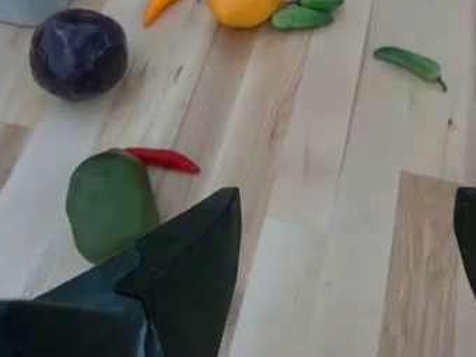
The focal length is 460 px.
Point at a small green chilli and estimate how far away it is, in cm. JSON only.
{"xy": [396, 56], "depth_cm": 36.8}
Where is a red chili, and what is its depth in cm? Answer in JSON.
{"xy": [160, 157], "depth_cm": 31.1}
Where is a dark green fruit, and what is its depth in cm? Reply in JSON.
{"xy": [111, 202], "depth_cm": 26.1}
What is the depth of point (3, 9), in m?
0.343
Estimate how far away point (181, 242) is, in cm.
7.6
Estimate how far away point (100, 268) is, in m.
0.067
